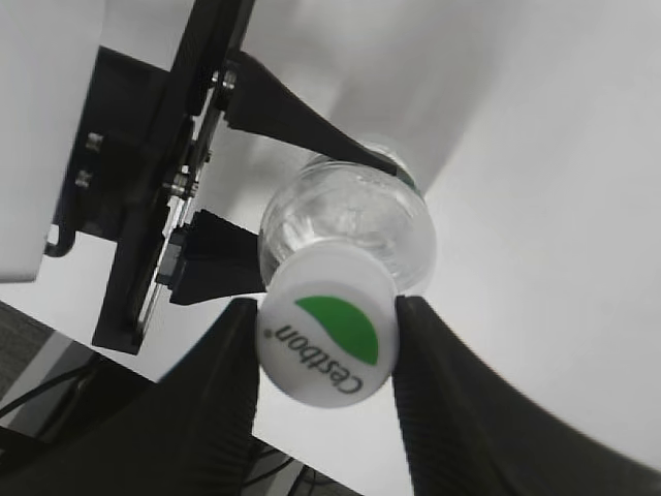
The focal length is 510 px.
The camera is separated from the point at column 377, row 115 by twenty-six centimetres.
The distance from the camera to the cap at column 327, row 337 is eleven centimetres.
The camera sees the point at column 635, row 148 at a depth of twenty-five centimetres.
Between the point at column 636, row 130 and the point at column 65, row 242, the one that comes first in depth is the point at column 65, row 242.
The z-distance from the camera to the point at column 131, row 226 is seventeen centimetres.
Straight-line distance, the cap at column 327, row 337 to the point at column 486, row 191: eighteen centimetres.
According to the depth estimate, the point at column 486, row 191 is twenty-six centimetres from the camera.
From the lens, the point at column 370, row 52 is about twenty-five centimetres away.
